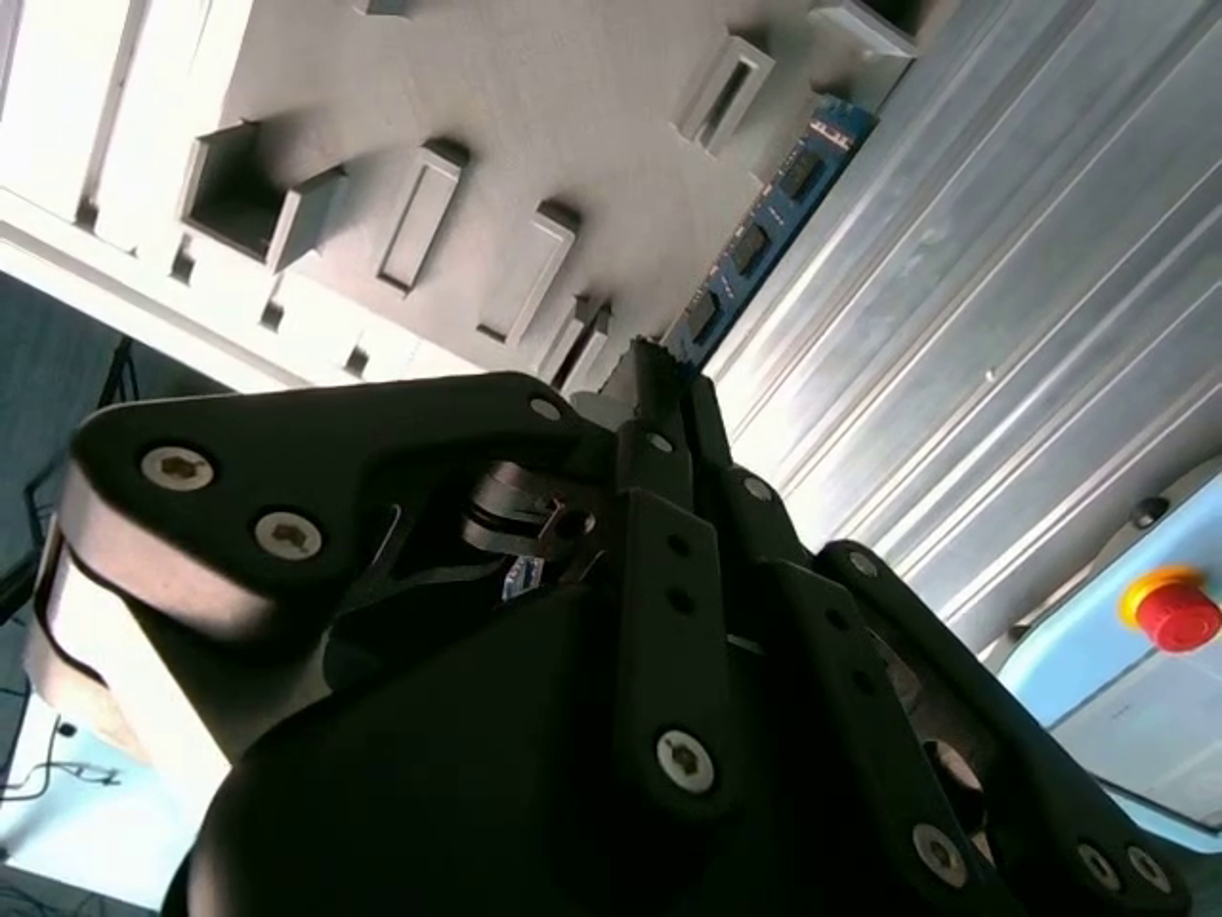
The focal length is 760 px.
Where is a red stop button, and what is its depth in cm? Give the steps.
Pixel: (1175, 612)
Endpoints: (1149, 573), (1190, 653)
Size in the image = sqrt((1190 - 1149)^2 + (653 - 573)^2) = 90 px
Real size ≈ 3.6 cm
Depth = focal length * real size / size in the image = 760 * 3.6 / 90 = 30.4 cm
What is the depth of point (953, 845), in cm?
7.0
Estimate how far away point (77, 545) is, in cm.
7.4
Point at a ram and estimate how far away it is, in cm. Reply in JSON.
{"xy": [774, 213], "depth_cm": 14.9}
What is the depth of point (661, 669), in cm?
7.5
